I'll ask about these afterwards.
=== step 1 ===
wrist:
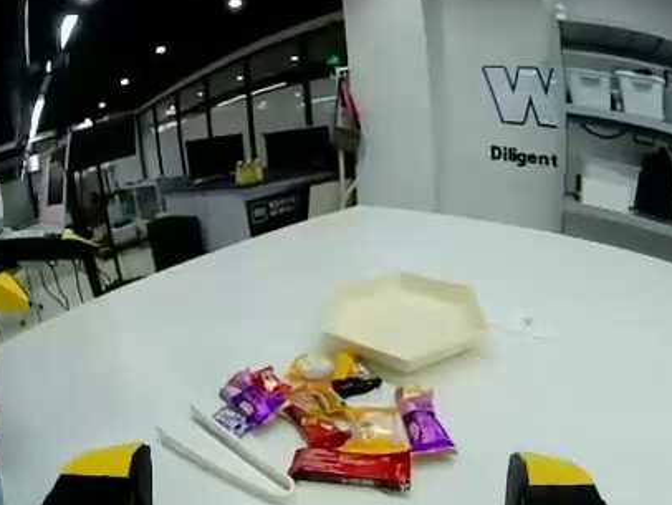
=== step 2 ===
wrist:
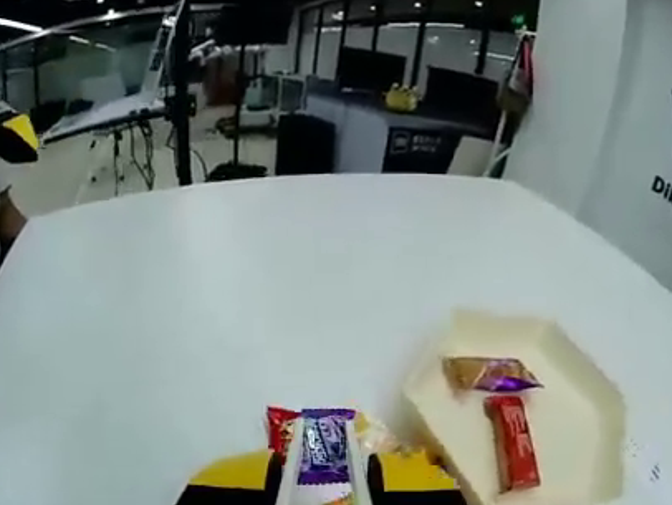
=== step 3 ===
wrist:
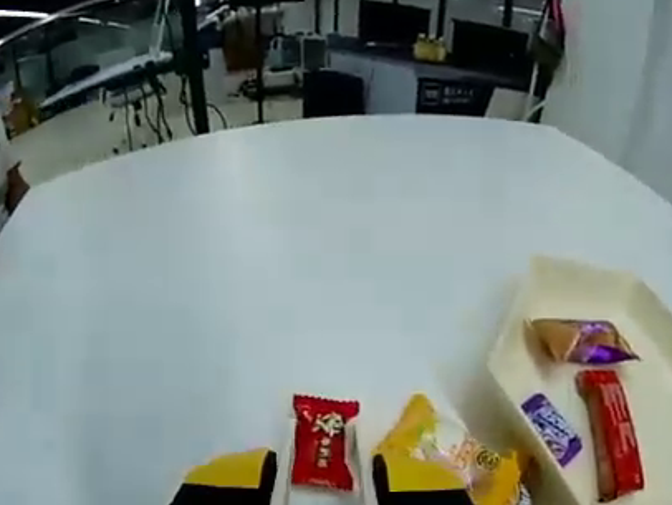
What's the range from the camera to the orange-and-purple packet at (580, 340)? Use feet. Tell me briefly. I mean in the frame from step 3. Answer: It's 0.5 feet away.
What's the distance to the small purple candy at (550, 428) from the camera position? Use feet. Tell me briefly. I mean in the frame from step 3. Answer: Depth: 0.4 feet.
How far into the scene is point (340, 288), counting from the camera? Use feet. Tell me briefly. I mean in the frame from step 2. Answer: Somewhere near 1.2 feet.
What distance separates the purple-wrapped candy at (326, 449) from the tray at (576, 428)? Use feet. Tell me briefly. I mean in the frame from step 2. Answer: Somewhere around 0.8 feet.
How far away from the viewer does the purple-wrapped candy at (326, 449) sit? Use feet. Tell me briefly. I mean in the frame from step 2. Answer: 0.4 feet.
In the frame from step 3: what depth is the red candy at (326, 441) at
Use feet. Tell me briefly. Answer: The red candy at (326, 441) sits about 0.4 feet away.
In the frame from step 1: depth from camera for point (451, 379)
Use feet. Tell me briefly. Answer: It's 1.1 feet away.
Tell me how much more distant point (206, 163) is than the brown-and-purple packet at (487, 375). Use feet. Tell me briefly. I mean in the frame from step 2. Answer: It's 9.2 feet farther away.
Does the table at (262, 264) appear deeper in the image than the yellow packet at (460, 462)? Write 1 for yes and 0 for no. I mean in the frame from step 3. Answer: 1
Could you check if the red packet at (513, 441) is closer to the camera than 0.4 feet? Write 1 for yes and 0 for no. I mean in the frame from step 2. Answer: 0
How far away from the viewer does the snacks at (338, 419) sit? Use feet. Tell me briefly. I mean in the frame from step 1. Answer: Its depth is about 0.9 feet.
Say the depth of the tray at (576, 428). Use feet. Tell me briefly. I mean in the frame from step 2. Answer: That's 0.7 feet.
